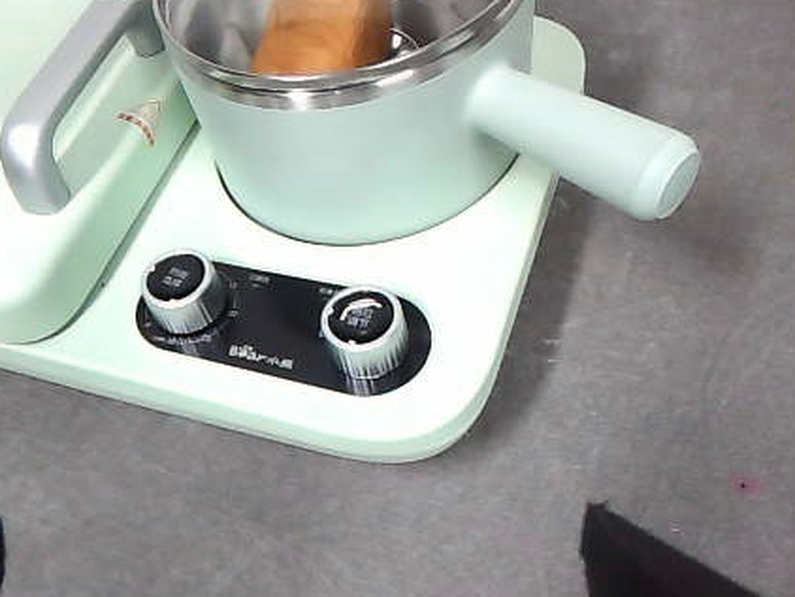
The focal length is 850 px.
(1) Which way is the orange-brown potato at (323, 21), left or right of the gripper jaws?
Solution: right
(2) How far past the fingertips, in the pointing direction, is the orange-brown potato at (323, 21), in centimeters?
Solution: 26.0
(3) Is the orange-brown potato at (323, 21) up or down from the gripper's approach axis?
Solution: up
